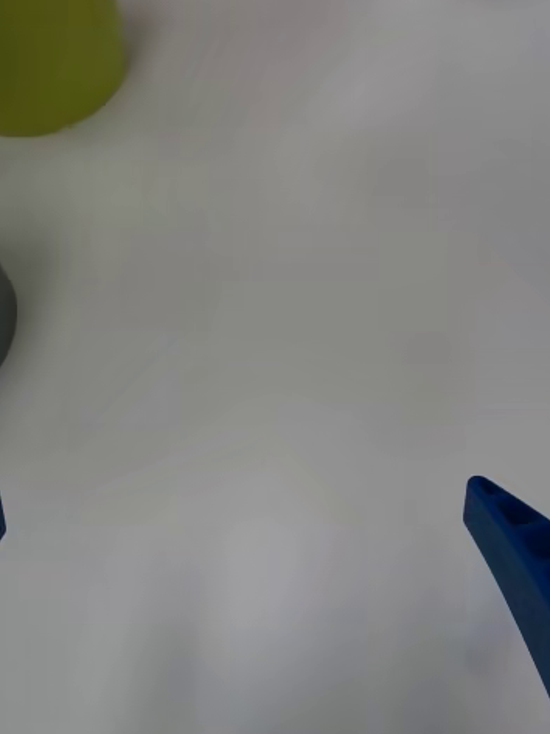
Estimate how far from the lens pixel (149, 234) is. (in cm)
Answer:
43.8 cm
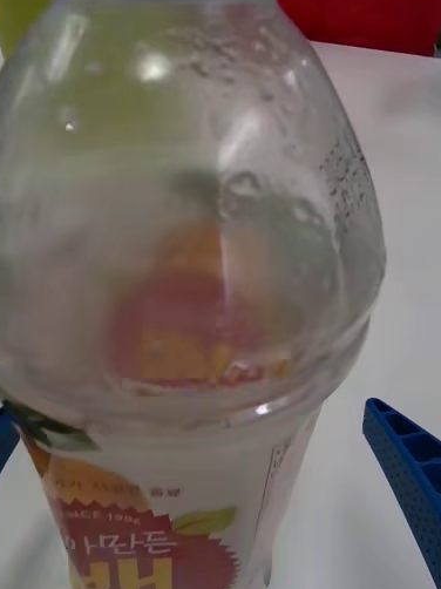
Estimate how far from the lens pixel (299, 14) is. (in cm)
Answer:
78.4 cm
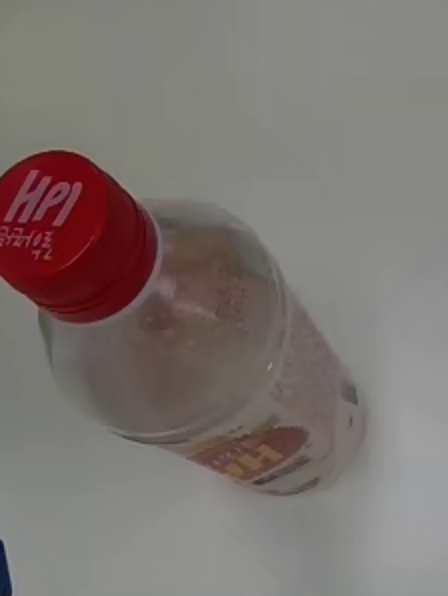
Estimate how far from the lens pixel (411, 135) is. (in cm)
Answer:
37.3 cm
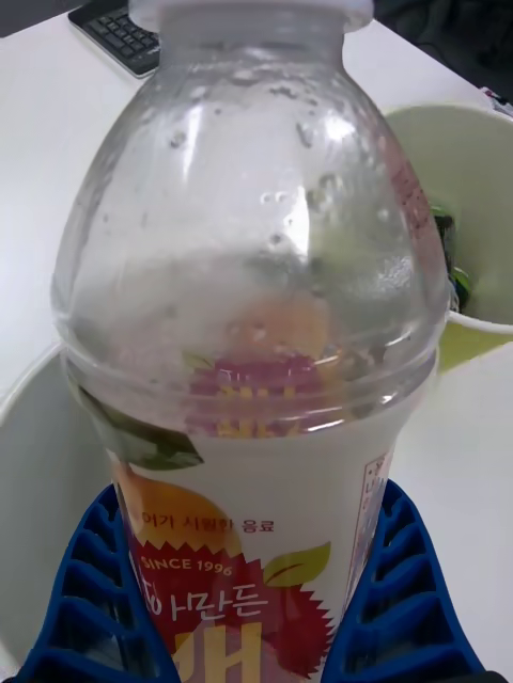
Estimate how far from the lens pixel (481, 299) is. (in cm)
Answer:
39.9 cm
